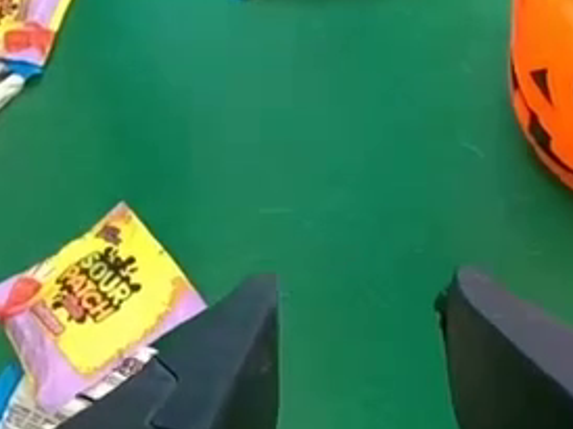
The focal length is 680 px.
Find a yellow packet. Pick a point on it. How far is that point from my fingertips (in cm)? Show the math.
Where the fingertips would meet: at (370, 298), depth ≈ 10.9 cm
Yellow packet: at (105, 296), depth ≈ 31.9 cm
Forward = object depth - fingertip depth = 31.9 - 10.9 = 21.0 cm
Right of the fingertips ≈ -10.4 cm
Down from the fingertips ≈ 3.5 cm
Distance = √(forward² + right² + down²) = √(21.0² + (-10.4)² + 3.5²) = 23.7 cm
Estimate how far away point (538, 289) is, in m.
0.307
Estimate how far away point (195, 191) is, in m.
0.351
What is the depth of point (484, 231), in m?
0.324
